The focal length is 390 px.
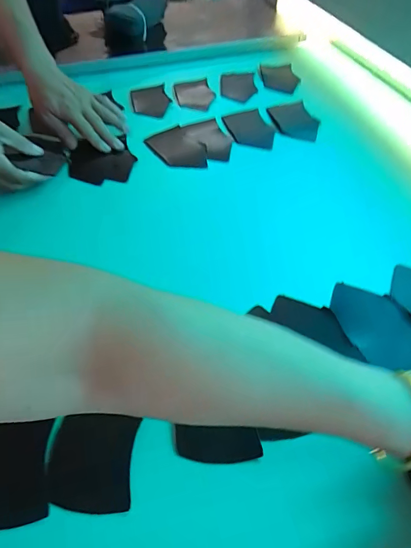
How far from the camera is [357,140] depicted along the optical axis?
26.95 inches

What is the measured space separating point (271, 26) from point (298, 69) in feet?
1.238

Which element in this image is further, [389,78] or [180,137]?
[389,78]

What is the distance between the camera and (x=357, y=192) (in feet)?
2.397

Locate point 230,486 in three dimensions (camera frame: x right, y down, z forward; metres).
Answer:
(0.021, 0.174, 0.318)

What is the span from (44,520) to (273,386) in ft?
0.747

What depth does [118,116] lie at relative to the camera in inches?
26.88

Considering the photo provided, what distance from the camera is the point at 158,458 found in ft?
1.074

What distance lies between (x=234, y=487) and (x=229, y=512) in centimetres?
1.8

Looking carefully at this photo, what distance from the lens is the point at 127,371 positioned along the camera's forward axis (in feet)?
0.634

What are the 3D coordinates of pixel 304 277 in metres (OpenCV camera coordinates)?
(0.203, 0.007, 0.794)

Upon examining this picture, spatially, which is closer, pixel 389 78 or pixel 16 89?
pixel 16 89

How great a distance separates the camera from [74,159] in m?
0.630

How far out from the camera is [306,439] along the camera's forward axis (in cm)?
33.8

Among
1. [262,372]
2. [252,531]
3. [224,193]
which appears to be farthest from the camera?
[224,193]

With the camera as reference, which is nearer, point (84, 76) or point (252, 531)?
point (252, 531)

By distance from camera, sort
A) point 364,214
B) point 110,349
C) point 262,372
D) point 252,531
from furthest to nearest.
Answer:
point 364,214 → point 252,531 → point 262,372 → point 110,349

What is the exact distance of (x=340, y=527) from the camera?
11.68 inches

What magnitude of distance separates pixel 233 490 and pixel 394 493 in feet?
0.418

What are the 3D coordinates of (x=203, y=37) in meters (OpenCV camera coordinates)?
(-0.005, -0.566, 0.928)

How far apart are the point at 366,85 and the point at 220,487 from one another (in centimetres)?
99.7

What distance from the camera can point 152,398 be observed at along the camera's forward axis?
0.685 feet

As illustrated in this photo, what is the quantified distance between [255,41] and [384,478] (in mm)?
975
